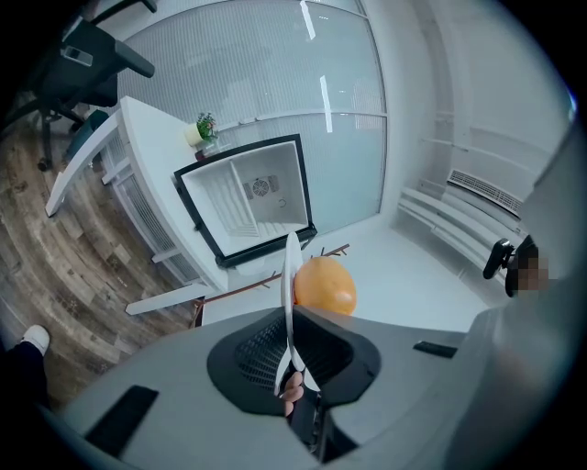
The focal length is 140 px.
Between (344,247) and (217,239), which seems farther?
(344,247)

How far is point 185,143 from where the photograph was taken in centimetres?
51.4

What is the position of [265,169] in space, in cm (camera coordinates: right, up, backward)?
(-13.8, 31.8, -62.7)

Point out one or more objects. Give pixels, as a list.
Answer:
- plate (290, 274)
- bun (324, 286)

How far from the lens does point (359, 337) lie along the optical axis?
56mm

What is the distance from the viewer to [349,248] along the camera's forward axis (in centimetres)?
150.8

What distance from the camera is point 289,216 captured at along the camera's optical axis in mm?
721

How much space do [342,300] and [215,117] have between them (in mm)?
1045

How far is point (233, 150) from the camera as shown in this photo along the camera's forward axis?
38.1cm

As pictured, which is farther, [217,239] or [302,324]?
[217,239]

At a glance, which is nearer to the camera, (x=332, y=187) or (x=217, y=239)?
(x=217, y=239)

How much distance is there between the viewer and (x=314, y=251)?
1428 millimetres

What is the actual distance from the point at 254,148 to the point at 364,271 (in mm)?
1356

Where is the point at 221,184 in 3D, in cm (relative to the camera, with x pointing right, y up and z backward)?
(-34.2, 24.1, -58.8)

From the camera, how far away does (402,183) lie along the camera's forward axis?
135.9 cm

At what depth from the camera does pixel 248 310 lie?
3.642 feet

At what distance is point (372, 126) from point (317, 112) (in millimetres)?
558

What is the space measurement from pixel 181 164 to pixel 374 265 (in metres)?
1.657
